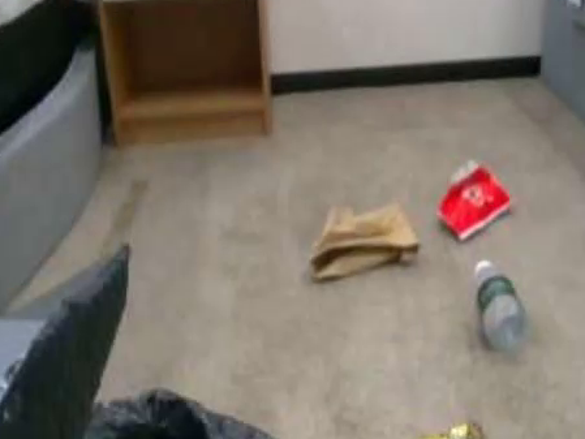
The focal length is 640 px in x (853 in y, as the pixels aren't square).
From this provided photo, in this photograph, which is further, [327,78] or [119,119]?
[327,78]

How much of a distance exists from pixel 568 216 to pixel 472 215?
194 millimetres

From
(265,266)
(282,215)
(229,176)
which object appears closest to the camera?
(265,266)

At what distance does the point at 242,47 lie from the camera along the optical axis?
71.15 inches

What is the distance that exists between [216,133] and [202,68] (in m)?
0.244

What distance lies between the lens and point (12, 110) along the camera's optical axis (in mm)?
1177

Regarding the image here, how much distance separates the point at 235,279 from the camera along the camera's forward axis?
107.9cm

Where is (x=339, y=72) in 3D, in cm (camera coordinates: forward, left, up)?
(192.8, -14.3, 32.6)

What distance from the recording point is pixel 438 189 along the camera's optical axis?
1323 mm

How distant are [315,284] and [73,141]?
55.3cm

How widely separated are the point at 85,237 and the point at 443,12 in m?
1.165

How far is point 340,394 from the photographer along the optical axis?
82.7 cm

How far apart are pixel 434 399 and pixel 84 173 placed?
0.835 metres

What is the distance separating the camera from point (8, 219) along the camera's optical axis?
105.6cm

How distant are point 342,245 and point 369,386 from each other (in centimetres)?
25.7

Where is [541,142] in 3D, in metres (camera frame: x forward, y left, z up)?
(1.495, -0.590, 0.136)

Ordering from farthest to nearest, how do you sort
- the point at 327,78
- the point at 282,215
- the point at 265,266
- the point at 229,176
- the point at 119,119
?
the point at 327,78, the point at 119,119, the point at 229,176, the point at 282,215, the point at 265,266

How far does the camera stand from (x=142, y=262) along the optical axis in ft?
3.738

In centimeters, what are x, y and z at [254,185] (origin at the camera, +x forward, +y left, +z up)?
(139.2, 7.9, 5.3)

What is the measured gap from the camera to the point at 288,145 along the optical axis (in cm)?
157.4

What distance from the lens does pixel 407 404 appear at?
79.9cm

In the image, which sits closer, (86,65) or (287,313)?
(287,313)

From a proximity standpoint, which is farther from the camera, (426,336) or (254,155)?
(254,155)
